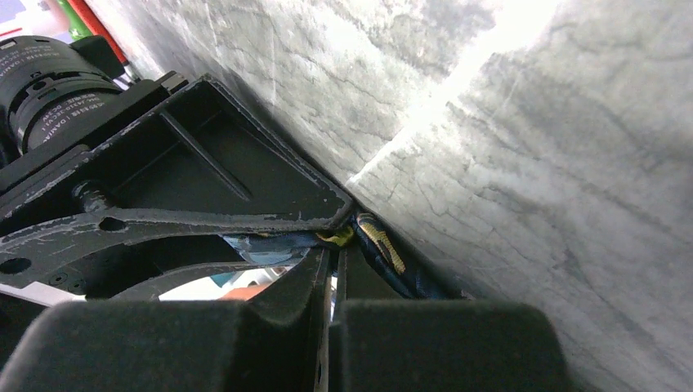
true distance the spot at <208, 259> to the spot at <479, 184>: 5in
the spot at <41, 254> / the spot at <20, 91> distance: 4in
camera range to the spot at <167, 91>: 6in
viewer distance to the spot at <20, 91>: 6in
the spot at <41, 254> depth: 5in
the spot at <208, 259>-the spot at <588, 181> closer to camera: The spot at <588, 181>
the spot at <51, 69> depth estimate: 7in
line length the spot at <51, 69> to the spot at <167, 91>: 3in
